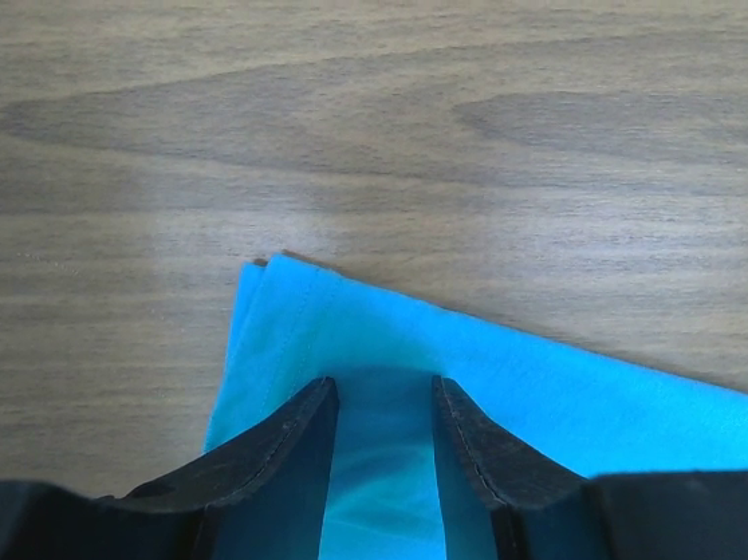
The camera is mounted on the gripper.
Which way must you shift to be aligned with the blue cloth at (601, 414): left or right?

right

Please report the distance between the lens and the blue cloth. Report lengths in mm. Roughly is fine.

approximately 159 mm

